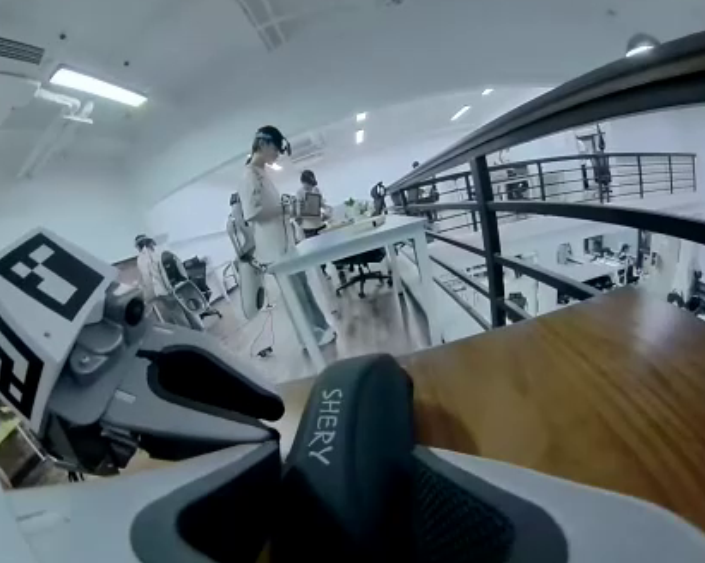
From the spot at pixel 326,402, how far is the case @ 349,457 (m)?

0.04

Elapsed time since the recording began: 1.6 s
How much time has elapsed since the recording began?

The elapsed time since the recording began is 1.6 s.

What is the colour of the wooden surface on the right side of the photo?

Brown.

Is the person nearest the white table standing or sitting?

The person nearest the white table is standing.

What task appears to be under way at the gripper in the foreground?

The gripper appears to be grasping or placing a dark object marked "SHERY" at a wooden surface.

